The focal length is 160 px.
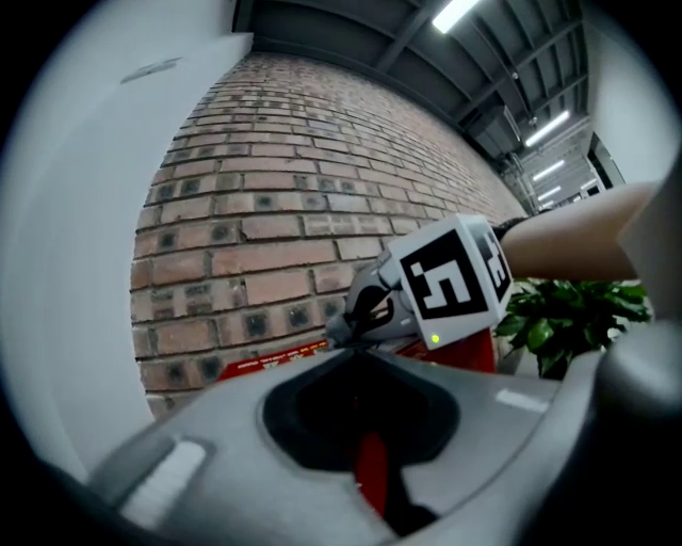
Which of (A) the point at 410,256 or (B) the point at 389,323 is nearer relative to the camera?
(A) the point at 410,256

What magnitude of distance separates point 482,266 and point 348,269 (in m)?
0.27

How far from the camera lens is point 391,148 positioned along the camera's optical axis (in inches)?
22.41

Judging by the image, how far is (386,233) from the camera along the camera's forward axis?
40.7cm

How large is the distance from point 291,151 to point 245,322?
0.42 m

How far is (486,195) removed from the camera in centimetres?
107.3

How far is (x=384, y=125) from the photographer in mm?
633

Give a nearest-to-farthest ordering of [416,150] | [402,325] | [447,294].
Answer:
[447,294], [402,325], [416,150]

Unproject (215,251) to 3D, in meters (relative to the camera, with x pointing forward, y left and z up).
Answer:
(0.238, 0.234, 0.034)

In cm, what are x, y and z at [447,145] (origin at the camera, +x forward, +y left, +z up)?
(101.7, -82.6, 104.2)

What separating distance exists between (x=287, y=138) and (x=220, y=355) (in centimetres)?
54.3

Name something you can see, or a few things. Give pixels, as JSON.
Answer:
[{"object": "leafy plant", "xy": [571, 319]}]

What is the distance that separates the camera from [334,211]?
35.9cm

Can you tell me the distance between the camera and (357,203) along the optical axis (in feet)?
1.30

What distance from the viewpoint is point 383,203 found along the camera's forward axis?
437mm

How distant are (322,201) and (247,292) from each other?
0.825 feet

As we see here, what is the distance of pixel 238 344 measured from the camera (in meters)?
0.22

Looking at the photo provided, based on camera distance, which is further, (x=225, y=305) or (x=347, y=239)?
(x=347, y=239)
